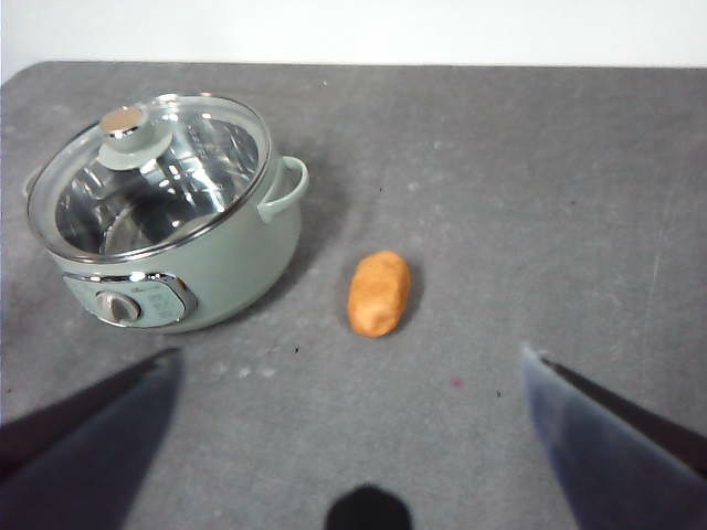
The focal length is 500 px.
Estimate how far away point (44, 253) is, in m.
0.630
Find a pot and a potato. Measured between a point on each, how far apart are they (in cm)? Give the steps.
Pot: pixel (162, 212), depth ≈ 58.3 cm
Potato: pixel (379, 289), depth ≈ 45.8 cm
Difference in the image plane ≈ 26.2 cm
Depth difference = 58.3 - 45.8 = 12.5 cm
Distance = sqrt(difference in the image plane^2 + depth difference^2) = sqrt(26.2^2 + 12.5^2) = 29.0 cm
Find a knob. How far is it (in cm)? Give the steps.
Pixel: (118, 308)
Edge pixels: (98, 307), (139, 307)
Apparent size = 139 - 98 = 41 px
Real size ≈ 3.7 cm
Distance from the camera = focal length * real size / apparent size = 500 * 3.7 / 41 = 45.1 cm
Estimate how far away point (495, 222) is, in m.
0.557
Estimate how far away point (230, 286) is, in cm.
47.4
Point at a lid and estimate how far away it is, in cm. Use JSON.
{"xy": [156, 173], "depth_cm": 55.6}
